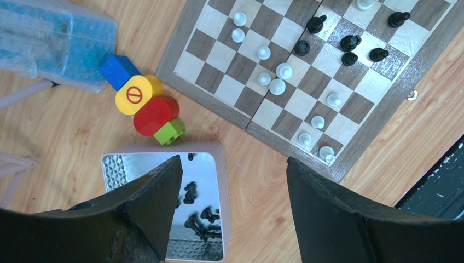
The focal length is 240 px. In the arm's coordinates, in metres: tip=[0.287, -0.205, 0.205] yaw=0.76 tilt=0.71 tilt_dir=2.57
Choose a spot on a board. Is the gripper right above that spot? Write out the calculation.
Board: pixel (212, 68)
Spot straight below the gripper: (259, 122)
Gap right in the picture ~ -0.063 m
Gap up in the picture ~ 0.068 m
Picture right, in the arm's axes = (cos(yaw), sin(yaw)) = (cos(0.76), sin(0.76)) = (0.725, 0.689)
Picture up, in the arm's axes = (-sin(yaw), cos(yaw)) = (-0.689, 0.725)
Move = gap right * picture right + gap up * picture up = -0.063 * (0.725, 0.689) + 0.068 * (-0.689, 0.725) = (-0.093, 0.006) m
Goal = tip + move = (0.287, -0.205) + (-0.093, 0.006) = (0.194, -0.199) m
Length of the move = sqrt((-0.093)**2 + 0.006**2) = 0.093 m
Lined up (within 0.02 m)? 0.093 >= 0.02, so no
